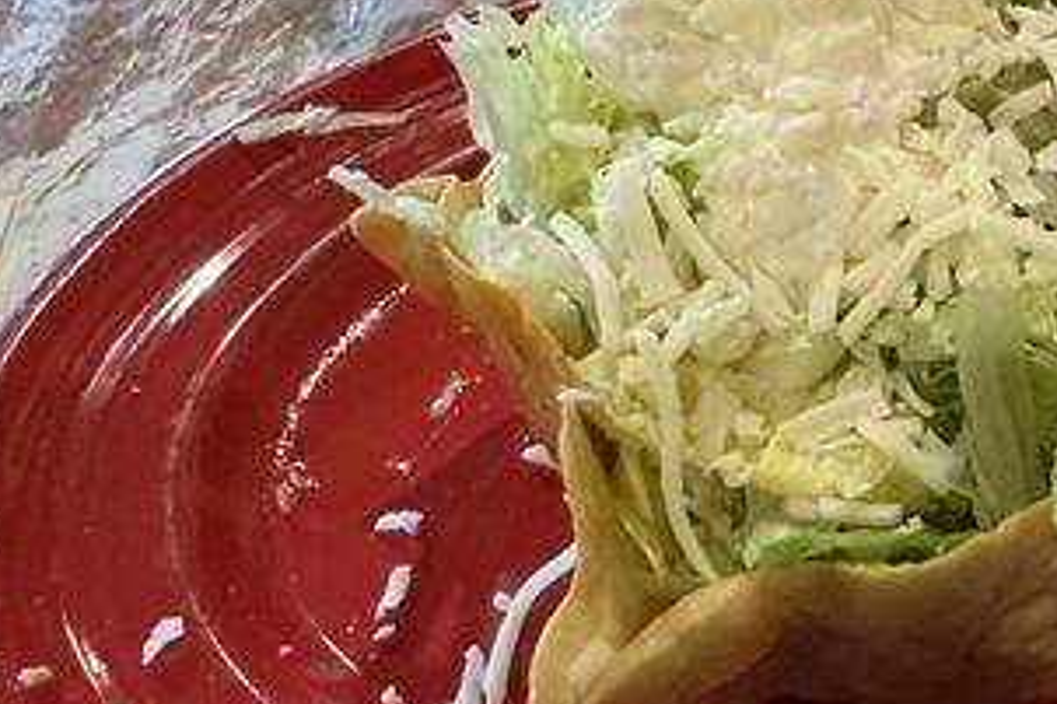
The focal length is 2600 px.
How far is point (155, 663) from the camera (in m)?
0.337
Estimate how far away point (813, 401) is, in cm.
33.0
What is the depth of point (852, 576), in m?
0.304
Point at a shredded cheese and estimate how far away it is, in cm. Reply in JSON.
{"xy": [673, 457], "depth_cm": 32.0}
